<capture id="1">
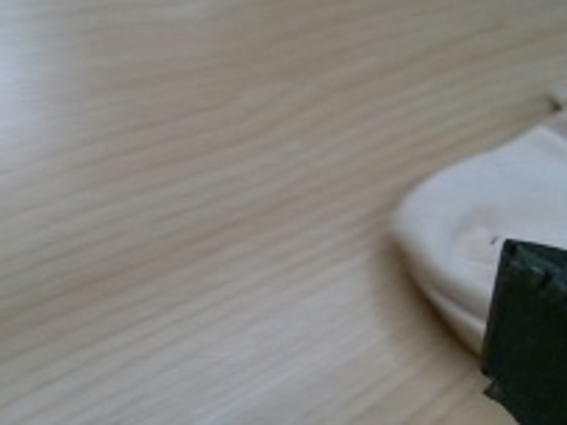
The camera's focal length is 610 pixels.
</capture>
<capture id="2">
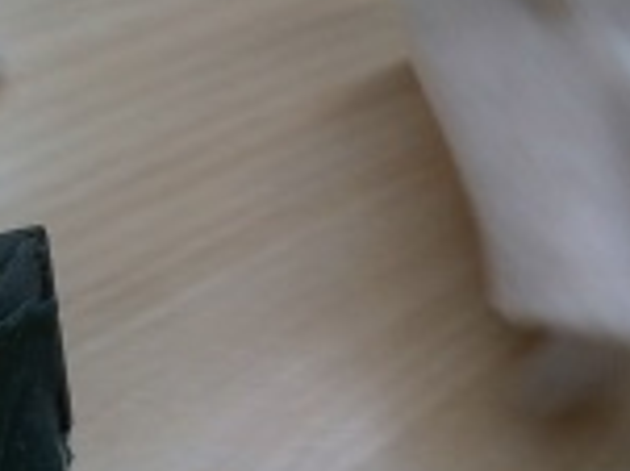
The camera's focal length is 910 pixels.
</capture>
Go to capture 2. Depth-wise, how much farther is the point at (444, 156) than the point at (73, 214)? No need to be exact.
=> 3 centimeters.
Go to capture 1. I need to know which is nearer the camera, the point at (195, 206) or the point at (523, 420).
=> The point at (523, 420), by the look of it.
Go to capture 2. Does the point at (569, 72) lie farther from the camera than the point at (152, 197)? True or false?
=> False.
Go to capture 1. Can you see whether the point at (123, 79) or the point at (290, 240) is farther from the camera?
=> Probably the point at (123, 79).
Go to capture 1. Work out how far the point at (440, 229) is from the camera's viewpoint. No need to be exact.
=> Its depth is about 19 centimeters.
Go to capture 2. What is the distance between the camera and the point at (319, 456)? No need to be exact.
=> Depth: 14 centimeters.
